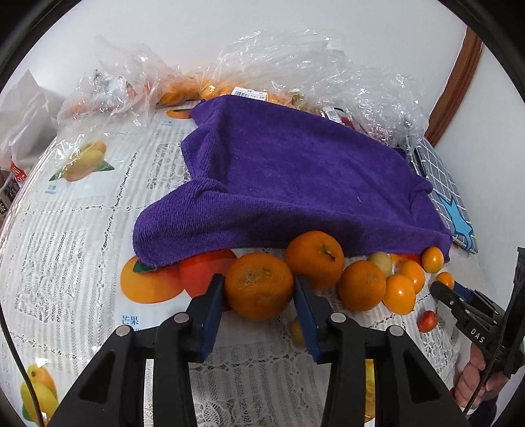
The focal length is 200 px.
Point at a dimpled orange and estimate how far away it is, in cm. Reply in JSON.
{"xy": [259, 286], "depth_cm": 10.0}
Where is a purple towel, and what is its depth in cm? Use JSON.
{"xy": [295, 184], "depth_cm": 20.3}
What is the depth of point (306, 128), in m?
0.275
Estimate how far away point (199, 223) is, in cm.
12.1
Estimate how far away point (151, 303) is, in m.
0.106
